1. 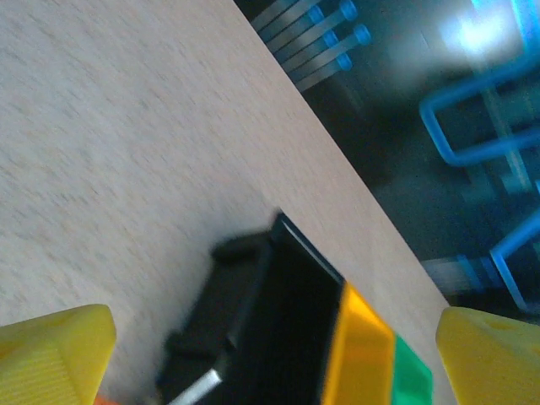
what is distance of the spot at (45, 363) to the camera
about 6.7 cm
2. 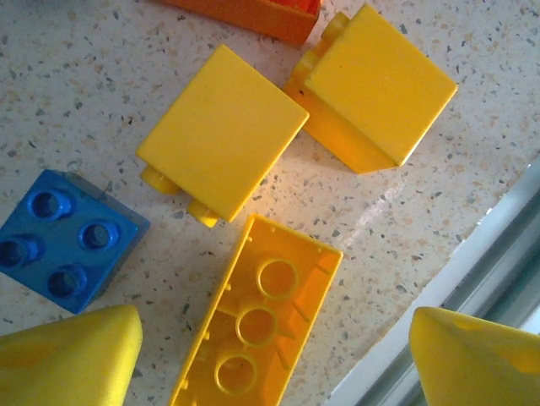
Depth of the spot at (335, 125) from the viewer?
about 10.2 cm
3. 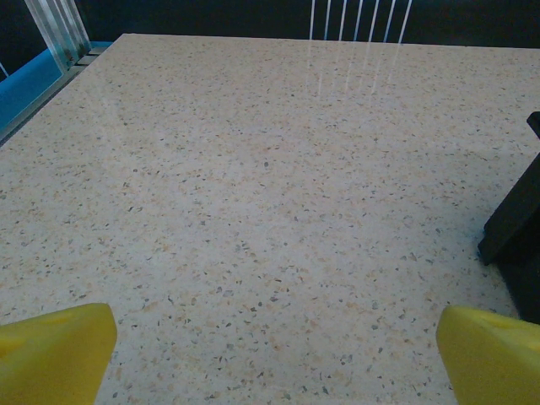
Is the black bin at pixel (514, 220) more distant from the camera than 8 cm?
yes
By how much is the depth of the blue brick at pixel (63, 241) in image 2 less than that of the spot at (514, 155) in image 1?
40.1 cm
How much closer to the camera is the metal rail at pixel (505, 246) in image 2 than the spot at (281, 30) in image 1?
33.0 cm
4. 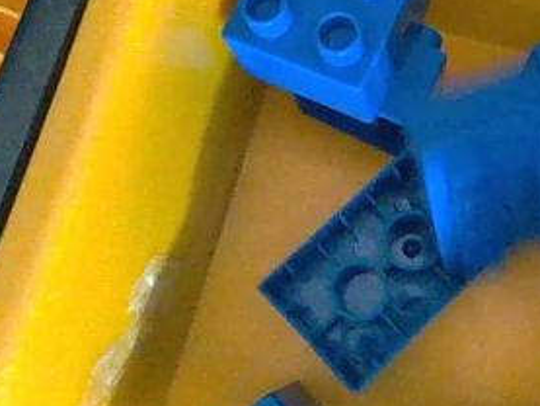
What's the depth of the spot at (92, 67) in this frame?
about 12.8 cm
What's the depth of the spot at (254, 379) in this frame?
about 18.9 cm
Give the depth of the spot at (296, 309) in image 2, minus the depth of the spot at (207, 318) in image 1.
-15.5 cm
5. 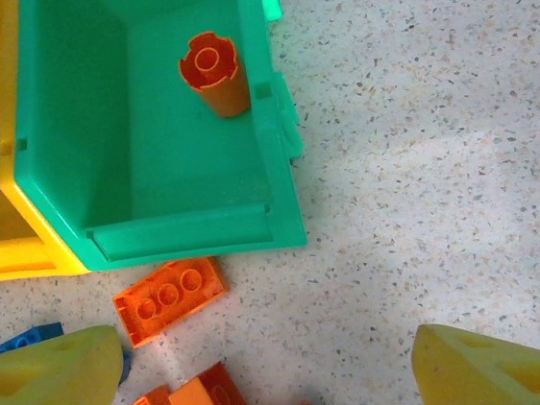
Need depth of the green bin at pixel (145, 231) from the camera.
about 18.3 cm
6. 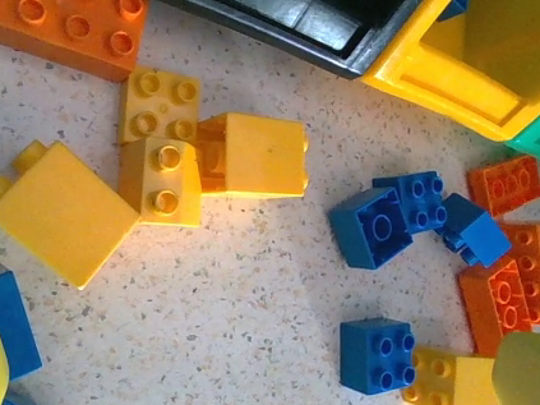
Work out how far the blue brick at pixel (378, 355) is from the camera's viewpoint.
about 24.9 cm
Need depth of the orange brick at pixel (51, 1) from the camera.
about 16.5 cm
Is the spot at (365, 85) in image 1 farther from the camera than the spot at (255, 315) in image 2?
yes
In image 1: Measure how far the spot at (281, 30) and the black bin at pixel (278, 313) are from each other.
about 38.3 cm
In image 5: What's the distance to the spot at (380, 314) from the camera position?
about 19.3 cm
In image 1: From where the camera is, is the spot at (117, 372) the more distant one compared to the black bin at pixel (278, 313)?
no
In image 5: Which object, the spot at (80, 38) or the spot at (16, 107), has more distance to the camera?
the spot at (80, 38)
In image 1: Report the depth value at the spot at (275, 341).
about 34.0 cm
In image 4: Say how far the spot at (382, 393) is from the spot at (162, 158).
about 7.9 cm
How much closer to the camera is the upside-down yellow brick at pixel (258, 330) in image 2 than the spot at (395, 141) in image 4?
7.7 cm
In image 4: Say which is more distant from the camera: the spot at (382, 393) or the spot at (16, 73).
the spot at (382, 393)
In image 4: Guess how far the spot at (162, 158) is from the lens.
about 14.9 cm
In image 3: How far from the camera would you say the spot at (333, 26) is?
about 40.6 cm
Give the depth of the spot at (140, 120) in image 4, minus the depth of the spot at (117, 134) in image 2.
2.2 cm
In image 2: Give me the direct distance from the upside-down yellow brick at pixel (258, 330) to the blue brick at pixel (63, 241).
about 6.4 cm
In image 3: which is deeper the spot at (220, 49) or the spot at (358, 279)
the spot at (220, 49)
